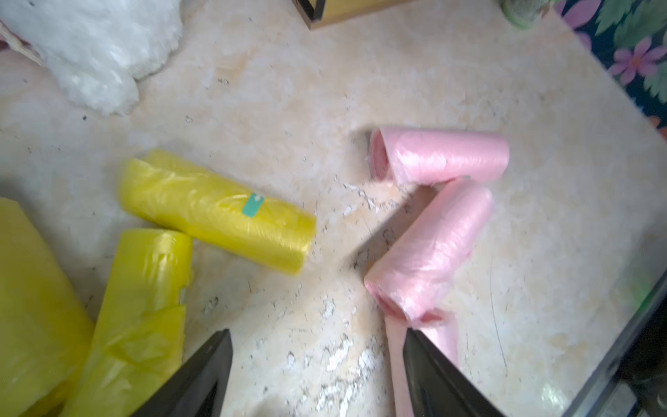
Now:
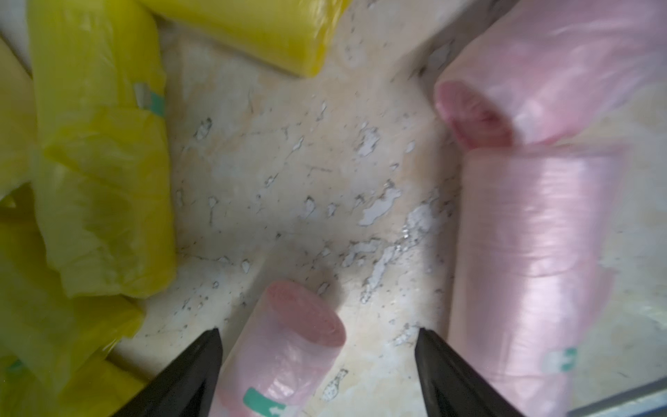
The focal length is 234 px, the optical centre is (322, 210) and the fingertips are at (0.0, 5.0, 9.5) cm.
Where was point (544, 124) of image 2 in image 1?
[416, 309]
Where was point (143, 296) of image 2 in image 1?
out of view
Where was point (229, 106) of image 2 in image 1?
[233, 288]
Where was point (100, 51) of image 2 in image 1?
[167, 275]
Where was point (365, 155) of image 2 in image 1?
[327, 317]
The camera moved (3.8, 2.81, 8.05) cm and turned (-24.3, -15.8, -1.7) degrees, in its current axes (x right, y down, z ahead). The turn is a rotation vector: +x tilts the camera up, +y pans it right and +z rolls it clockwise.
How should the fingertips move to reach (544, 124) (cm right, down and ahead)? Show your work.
Match in image 1: (416, 309)
Lens distortion: small, but non-square pixels can throw off triangulation
Depth by eye ≈ 8.3 cm
Right of the camera ≈ 8.0 cm
Down from the camera ≈ -2.9 cm
From the fingertips = (right, down, depth) - fingertips = (8.0, -2.9, 8.3) - (0.0, 5.0, 9.5) = (8.0, -7.9, -1.2) cm
Would closing now pinch that exact spot? no
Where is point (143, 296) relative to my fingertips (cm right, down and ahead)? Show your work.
Match in image 1: out of view, so can't triangulate
Depth by eye ≈ 12.4 cm
Right of the camera ≈ -9.5 cm
Down from the camera ≈ 4.3 cm
From the fingertips = (right, down, depth) - fingertips = (-9.5, 4.3, 12.4) - (0.0, 5.0, 9.5) = (-9.5, -0.7, 2.9) cm
Would closing now pinch that exact spot? no
